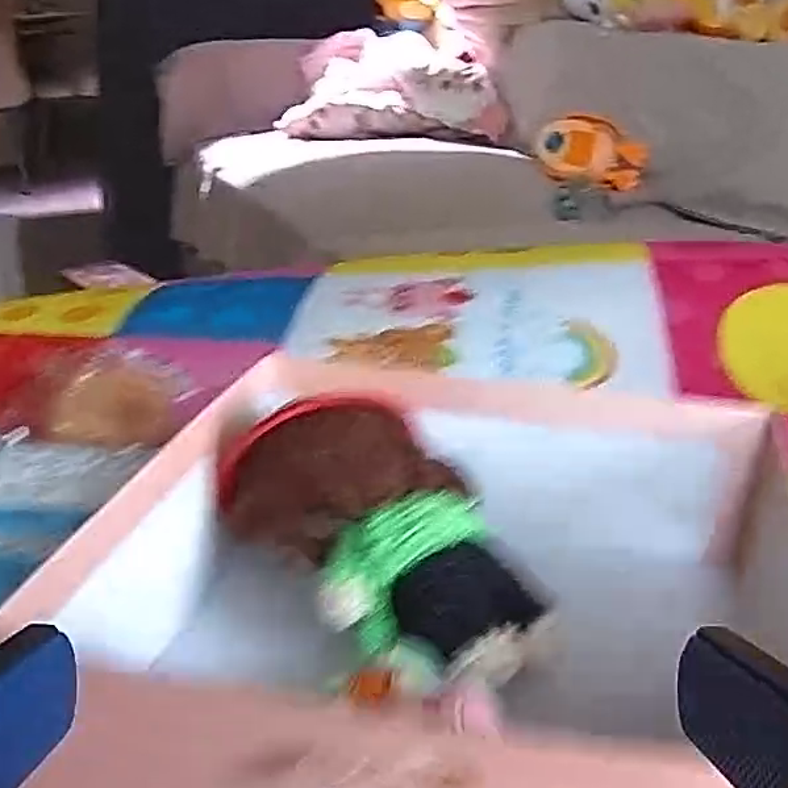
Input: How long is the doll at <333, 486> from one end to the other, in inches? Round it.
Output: Approx. 4 inches.
